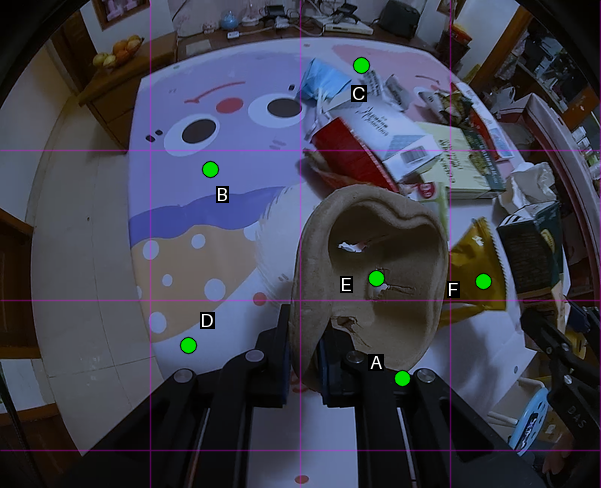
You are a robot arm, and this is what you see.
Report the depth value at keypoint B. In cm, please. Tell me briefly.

About 20.0 cm.

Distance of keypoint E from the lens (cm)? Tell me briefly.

Estimated at 15.1 cm.

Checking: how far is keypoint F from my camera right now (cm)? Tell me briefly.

Looks like 12.3 cm.

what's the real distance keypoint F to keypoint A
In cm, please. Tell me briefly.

About 10.8 cm, straight-line.

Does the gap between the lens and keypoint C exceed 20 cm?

Yes.

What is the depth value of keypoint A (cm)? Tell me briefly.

Maybe 6.9 cm.

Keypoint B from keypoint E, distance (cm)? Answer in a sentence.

They're about 17.5 cm apart.

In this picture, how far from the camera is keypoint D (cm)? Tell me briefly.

Close to 15.9 cm.

